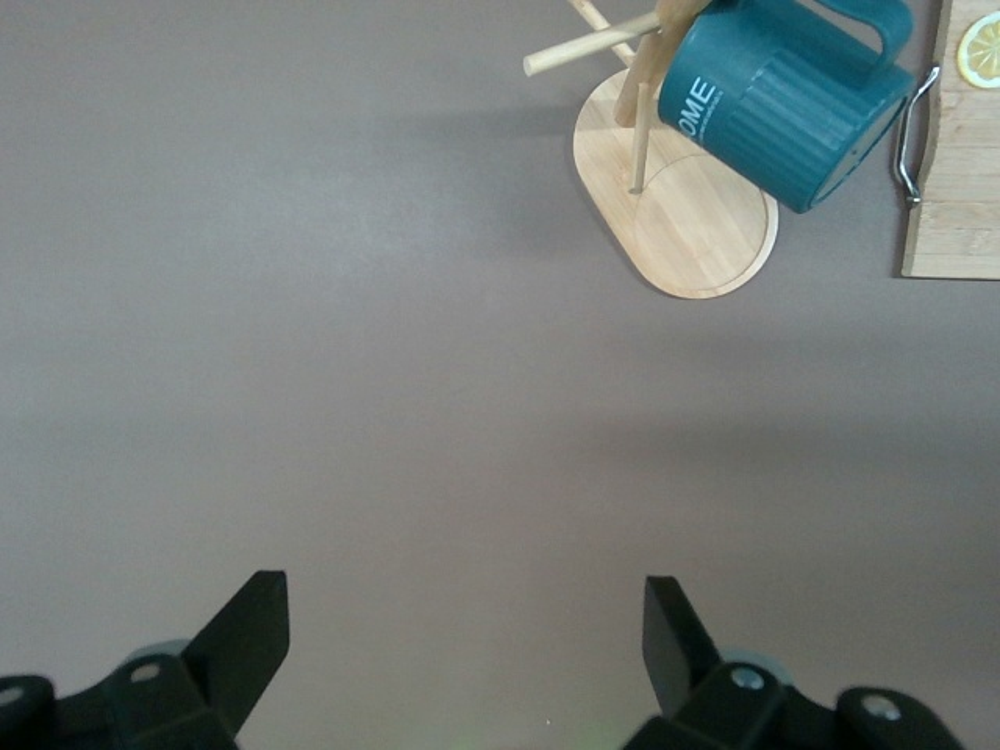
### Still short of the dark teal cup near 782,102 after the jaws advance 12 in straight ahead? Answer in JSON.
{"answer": false}

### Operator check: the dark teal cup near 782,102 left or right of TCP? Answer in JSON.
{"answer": "right"}

